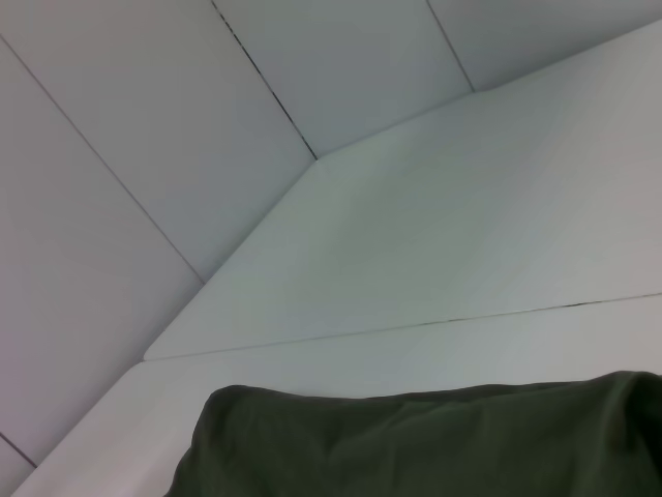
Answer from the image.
* **camera-to-pixel (67, 100) distance:** 99.6 centimeters
* **pixel (417, 464) or pixel (479, 272) farther away:** Pixel (479, 272)
* **line length pixel (67, 439) to pixel (67, 100):** 51.4 centimeters
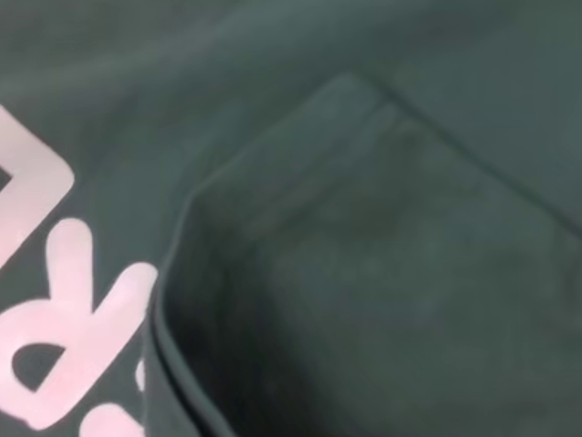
* **camera-to-pixel (544, 176) distance:** 22.1 centimeters
* **line length pixel (449, 278) to pixel (186, 280):** 6.6 centimeters
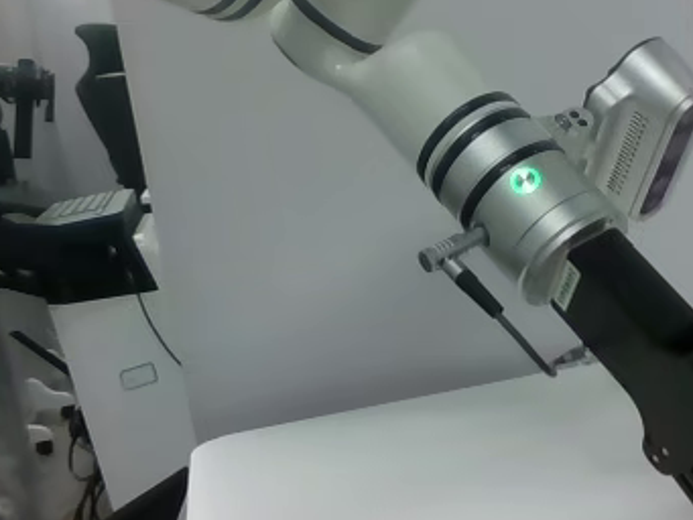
* **camera-to-pixel (289, 106) distance:** 82.1 centimeters
* **line length pixel (204, 431) to pixel (124, 321):** 85.2 centimeters
